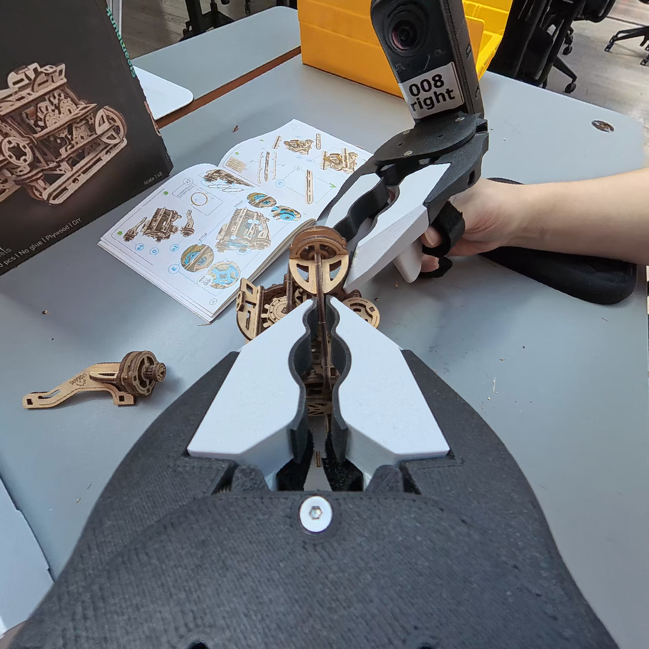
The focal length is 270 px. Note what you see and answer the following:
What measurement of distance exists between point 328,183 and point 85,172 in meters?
0.227

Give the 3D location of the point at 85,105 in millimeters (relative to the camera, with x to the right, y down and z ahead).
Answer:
(-188, -172, 215)

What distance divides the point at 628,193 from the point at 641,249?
0.187 ft

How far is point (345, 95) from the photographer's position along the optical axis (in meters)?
0.430

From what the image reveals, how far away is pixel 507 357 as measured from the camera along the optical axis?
0.756ft

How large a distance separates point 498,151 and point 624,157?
0.202 m

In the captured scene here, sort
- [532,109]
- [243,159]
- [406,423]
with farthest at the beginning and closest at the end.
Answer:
[532,109]
[243,159]
[406,423]

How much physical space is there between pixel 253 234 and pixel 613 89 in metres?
3.988

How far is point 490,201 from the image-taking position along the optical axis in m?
0.218

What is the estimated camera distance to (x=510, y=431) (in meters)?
0.201

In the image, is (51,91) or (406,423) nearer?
(406,423)

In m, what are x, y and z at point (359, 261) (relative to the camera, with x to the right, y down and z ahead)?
(0.020, -0.035, 0.153)

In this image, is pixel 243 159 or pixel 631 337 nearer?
pixel 631 337

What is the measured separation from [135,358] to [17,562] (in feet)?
0.357

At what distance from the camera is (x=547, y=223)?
244mm

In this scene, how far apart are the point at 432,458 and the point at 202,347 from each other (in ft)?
0.631

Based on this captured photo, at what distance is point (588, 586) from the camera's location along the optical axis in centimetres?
16.1

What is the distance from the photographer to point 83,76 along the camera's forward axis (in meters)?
0.205

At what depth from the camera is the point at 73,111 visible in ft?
0.692

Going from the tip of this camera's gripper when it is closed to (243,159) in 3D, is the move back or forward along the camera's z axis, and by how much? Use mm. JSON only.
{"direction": "forward", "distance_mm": 163}

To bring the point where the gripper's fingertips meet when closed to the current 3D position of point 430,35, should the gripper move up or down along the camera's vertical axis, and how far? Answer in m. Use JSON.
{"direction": "up", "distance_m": 0.155}

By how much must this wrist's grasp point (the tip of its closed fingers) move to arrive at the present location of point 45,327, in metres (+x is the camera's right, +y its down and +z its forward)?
(-0.215, 0.016, 0.057)

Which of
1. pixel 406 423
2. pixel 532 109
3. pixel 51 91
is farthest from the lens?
pixel 532 109

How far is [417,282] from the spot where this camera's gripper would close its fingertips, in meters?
0.144

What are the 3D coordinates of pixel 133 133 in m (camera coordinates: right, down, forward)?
(-0.177, -0.178, 0.253)

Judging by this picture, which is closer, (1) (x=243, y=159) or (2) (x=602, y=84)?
(1) (x=243, y=159)

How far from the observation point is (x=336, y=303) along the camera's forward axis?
0.409ft
